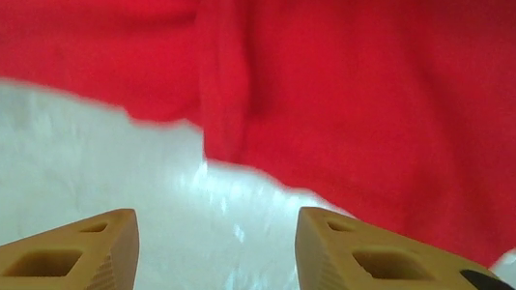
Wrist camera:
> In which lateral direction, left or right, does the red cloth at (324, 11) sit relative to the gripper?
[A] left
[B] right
[B] right
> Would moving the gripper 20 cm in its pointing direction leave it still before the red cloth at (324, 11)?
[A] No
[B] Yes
[A] No
